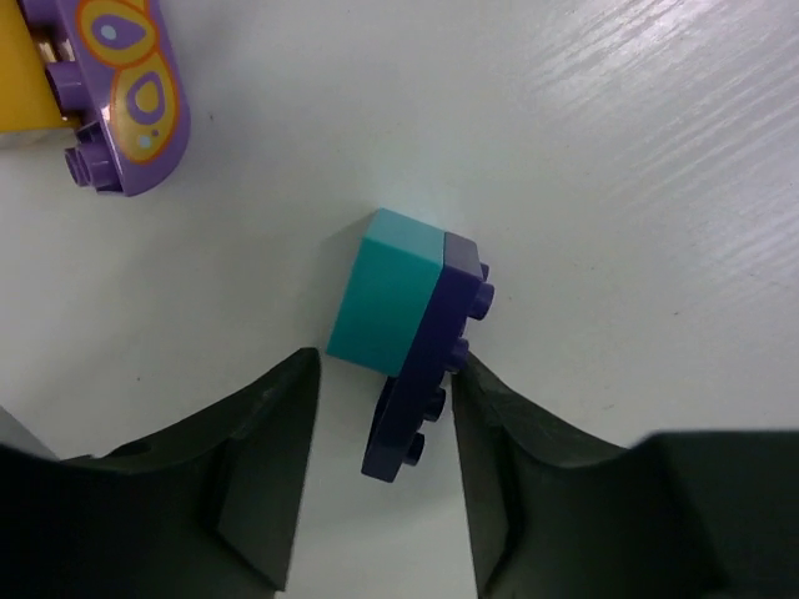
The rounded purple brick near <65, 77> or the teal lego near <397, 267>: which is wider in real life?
teal lego
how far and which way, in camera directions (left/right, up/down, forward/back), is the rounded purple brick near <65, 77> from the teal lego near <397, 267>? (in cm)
left: 6.6, up: 3.7 and back: 1.4
